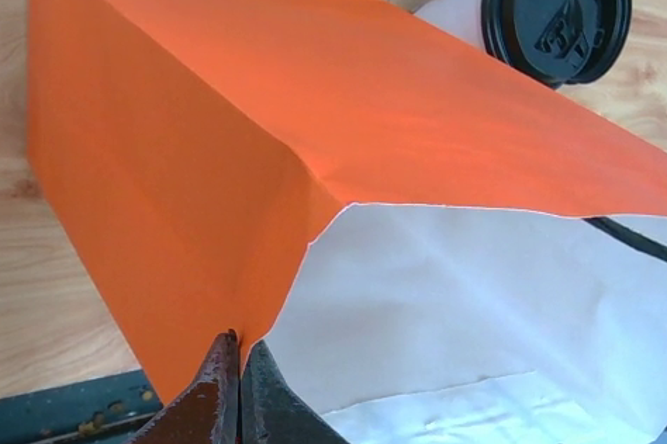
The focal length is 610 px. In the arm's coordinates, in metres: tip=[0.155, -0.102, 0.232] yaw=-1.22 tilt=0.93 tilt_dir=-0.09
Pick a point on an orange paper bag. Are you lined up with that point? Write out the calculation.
Orange paper bag: at (324, 184)
Where the gripper would land if it went straight down: (172, 321)
Offset right in the image ≈ 0.001 m
Offset up in the image ≈ 0.037 m
Image right, in the arm's axes = (cos(yaw), sin(yaw)) = (cos(-1.22), sin(-1.22)) = (0.344, -0.939)
Image up, in the arm's axes = (-sin(yaw), cos(yaw)) = (0.939, 0.344)
Move = offset right · image right + offset up · image up = 0.001 · (0.344, -0.939) + 0.037 · (0.939, 0.344) = (0.035, 0.012) m
New position = tip + move = (0.155, -0.102) + (0.035, 0.012) = (0.190, -0.090) m
Distance to move = √(0.035² + 0.012²) = 0.037 m
Lined up (within 0.02 m)? 0.037 ≥ 0.02, so no
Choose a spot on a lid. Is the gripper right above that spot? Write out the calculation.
Lid: at (539, 2)
Where the gripper would land if it went straight down: (172, 321)
Offset right in the image ≈ 0.272 m
Offset up in the image ≈ 0.169 m
Image right, in the arm's axes = (cos(yaw), sin(yaw)) = (cos(-1.22), sin(-1.22)) = (0.344, -0.939)
Image up, in the arm's axes = (-sin(yaw), cos(yaw)) = (0.939, 0.344)
Move = offset right · image right + offset up · image up = 0.272 · (0.344, -0.939) + 0.169 · (0.939, 0.344) = (0.252, -0.197) m
New position = tip + move = (0.155, -0.102) + (0.252, -0.197) = (0.407, -0.299) m
Distance to move = √(0.252² + (-0.197)²) = 0.320 m
Lined up (within 0.02 m)? 0.320 ≥ 0.02, so no
